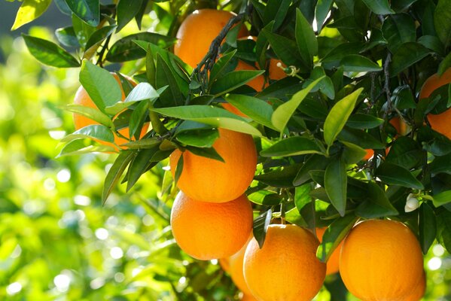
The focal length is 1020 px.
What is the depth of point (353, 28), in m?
1.01
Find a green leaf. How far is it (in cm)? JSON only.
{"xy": [210, 117], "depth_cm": 84.2}
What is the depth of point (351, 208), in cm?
95.0
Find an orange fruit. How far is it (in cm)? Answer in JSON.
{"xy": [217, 171], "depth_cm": 93.0}
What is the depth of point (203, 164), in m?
0.94
